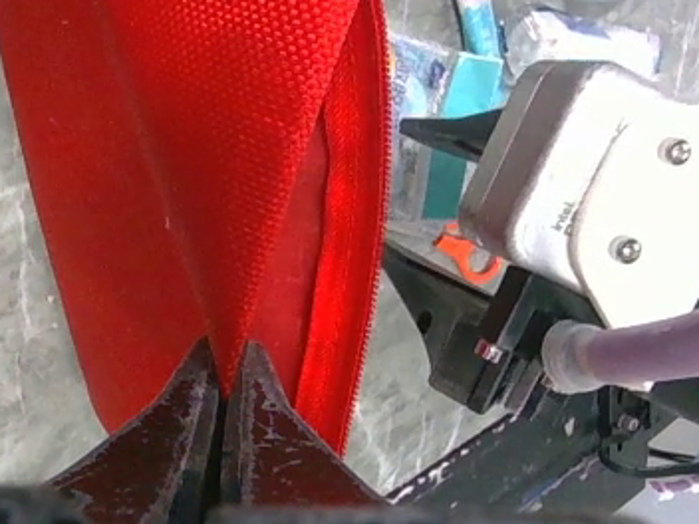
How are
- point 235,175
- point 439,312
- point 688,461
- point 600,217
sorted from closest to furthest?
point 235,175 < point 600,217 < point 439,312 < point 688,461

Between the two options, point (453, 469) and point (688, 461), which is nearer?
point (453, 469)

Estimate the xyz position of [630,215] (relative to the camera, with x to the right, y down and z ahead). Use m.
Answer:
(0.052, -0.009, 0.150)

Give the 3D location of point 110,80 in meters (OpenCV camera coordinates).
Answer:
(-0.040, -0.031, 0.128)

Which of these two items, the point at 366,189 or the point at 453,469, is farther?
the point at 453,469

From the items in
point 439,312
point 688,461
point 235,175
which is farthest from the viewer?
point 688,461

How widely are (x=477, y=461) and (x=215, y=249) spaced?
34.5cm

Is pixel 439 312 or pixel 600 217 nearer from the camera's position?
pixel 600 217

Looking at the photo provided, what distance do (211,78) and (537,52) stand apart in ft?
0.932

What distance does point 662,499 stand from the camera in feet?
1.913

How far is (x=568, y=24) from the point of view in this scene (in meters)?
0.364

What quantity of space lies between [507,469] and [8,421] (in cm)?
28.9

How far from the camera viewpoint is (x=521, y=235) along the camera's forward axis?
15.0 centimetres

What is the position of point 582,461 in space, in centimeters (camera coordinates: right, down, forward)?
(14.3, 12.4, 49.9)

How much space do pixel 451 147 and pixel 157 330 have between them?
6.30 inches

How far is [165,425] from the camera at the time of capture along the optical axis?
97mm

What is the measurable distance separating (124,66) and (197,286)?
0.036 meters

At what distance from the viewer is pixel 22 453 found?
25.8 cm

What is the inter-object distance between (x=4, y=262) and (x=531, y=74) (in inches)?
6.70

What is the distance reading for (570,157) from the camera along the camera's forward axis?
5.82 inches

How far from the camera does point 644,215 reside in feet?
0.493

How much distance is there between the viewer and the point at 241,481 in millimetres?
81

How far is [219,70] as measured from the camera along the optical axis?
10.5cm
